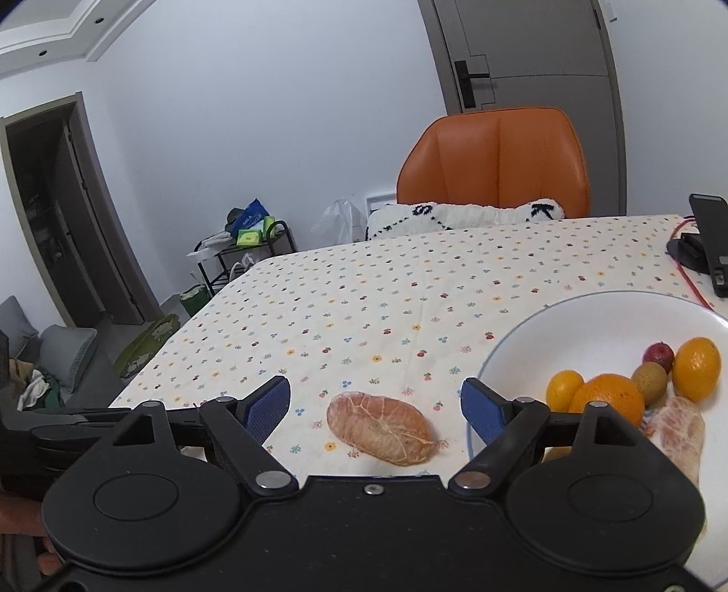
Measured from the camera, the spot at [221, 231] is 81.1 in away.
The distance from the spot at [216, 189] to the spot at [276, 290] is 71.9 in.
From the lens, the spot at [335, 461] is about 7.6 in away.
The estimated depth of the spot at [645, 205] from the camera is 44.5 in.
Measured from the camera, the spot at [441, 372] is 9.5 in away.
